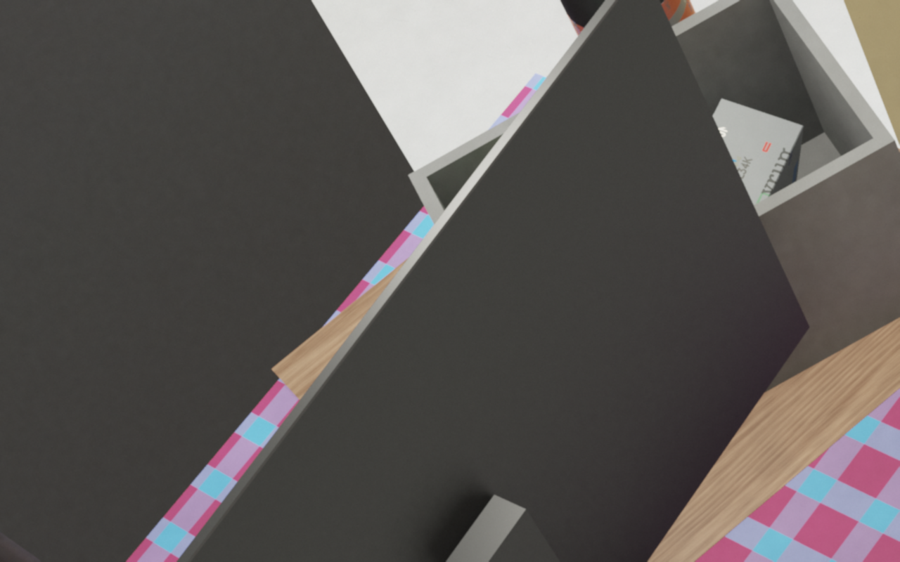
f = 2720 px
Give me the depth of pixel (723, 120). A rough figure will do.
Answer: The z-distance from the camera to pixel (723, 120) is 1.9 meters.
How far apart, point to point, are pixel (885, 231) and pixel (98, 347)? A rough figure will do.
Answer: The direct distance between pixel (885, 231) and pixel (98, 347) works out to 0.8 meters.
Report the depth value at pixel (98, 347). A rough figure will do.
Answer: The picture puts pixel (98, 347) at a depth of 2.4 meters.
